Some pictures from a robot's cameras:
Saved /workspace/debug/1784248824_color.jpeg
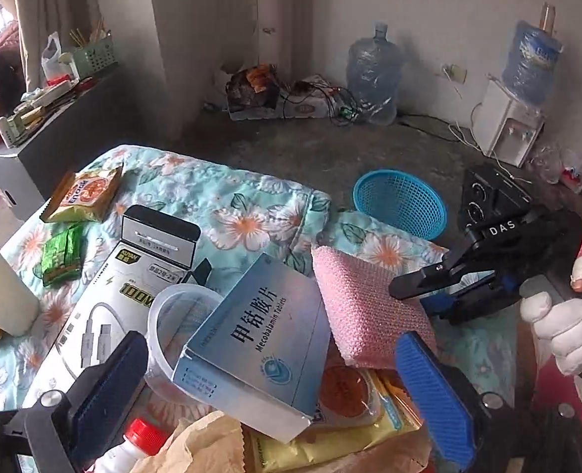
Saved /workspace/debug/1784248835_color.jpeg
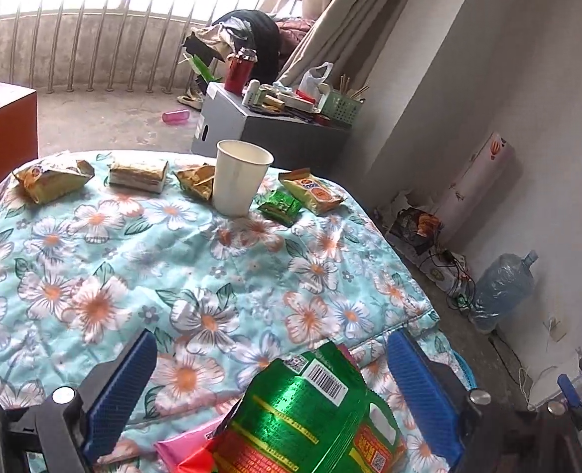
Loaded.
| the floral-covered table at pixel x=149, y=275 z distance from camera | 27 centimeters |
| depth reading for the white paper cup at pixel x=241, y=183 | 36 centimeters |
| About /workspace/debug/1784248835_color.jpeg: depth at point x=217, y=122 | 110 centimeters |
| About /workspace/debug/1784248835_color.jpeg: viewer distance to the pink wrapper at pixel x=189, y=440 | 18 centimeters |
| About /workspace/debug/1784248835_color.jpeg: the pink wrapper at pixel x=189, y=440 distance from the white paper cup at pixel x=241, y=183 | 28 centimeters |
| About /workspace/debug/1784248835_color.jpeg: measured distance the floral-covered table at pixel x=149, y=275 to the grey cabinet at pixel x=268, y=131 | 88 centimeters |
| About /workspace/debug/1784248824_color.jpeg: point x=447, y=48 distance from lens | 116 centimeters |
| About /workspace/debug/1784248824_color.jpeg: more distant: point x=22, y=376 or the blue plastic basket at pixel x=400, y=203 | the blue plastic basket at pixel x=400, y=203 |
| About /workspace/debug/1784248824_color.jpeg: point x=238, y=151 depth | 118 centimeters |
